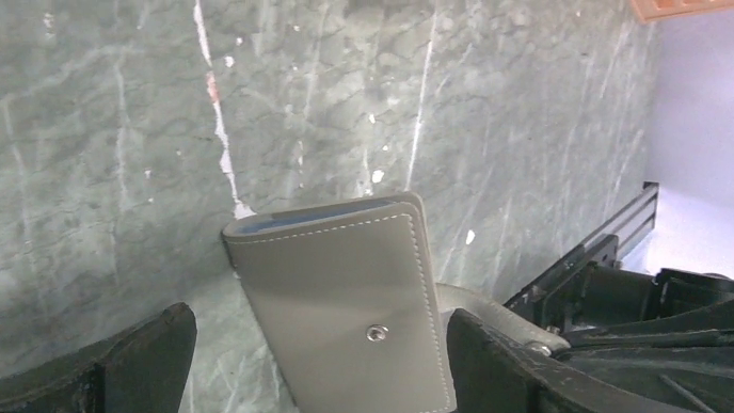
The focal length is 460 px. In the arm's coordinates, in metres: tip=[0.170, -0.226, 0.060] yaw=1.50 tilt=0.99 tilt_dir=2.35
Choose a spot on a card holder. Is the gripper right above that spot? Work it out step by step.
Card holder: at (340, 304)
Going straight down, the gripper lands at: (226, 280)
Gap right in the picture ≈ 0.028 m
Gap up in the picture ≈ -0.007 m
Picture right, in the arm's axes = (cos(yaw), sin(yaw)) = (cos(1.50), sin(1.50)) = (0.071, 0.997)
Picture up, in the arm's axes = (-sin(yaw), cos(yaw)) = (-0.997, 0.071)
Move = gap right × picture right + gap up × picture up = 0.028 × (0.071, 0.997) + (-0.007) × (-0.997, 0.071) = (0.009, 0.027) m
New position = tip + move = (0.170, -0.226) + (0.009, 0.027) = (0.179, -0.199) m
Length of the move = √(0.009² + 0.027²) = 0.028 m
Lined up (within 0.02 m)? 0.028 ≥ 0.02, so no
